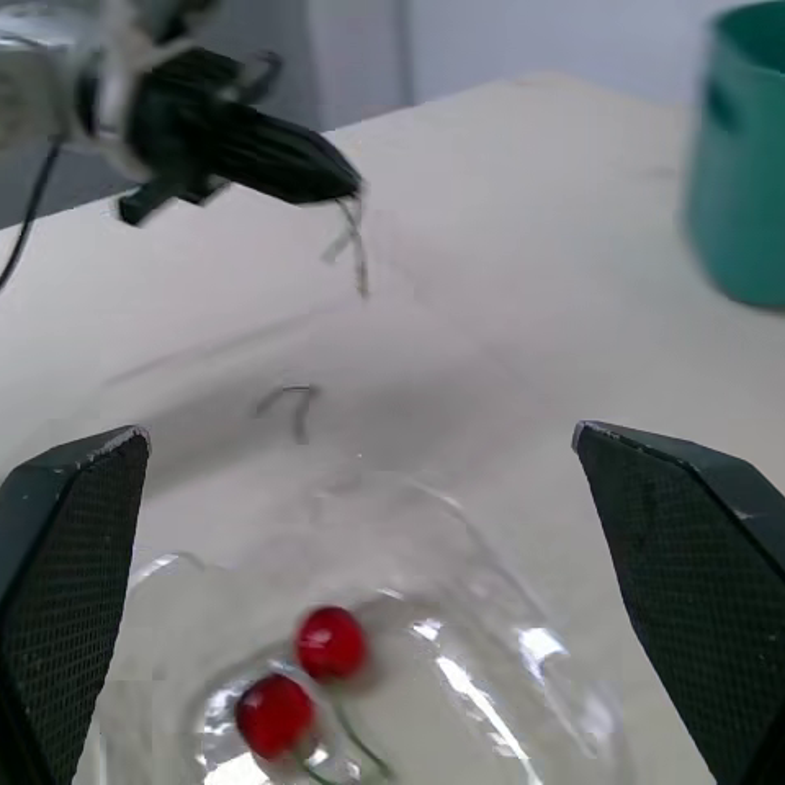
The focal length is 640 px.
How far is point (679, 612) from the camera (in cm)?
7.5
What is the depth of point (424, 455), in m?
0.366
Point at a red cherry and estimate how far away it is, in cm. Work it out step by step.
Position in the image: (273, 710)
Opposite edges: (248, 742), (302, 687)
Span in the image = sqrt((302 - 248)^2 + (742 - 687)^2) = 77 px
True span ≈ 2.9 cm
Distance from the camera = focal length * true span / span in the image = 640 * 2.9 / 77 = 24.1 cm
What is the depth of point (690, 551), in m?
0.073
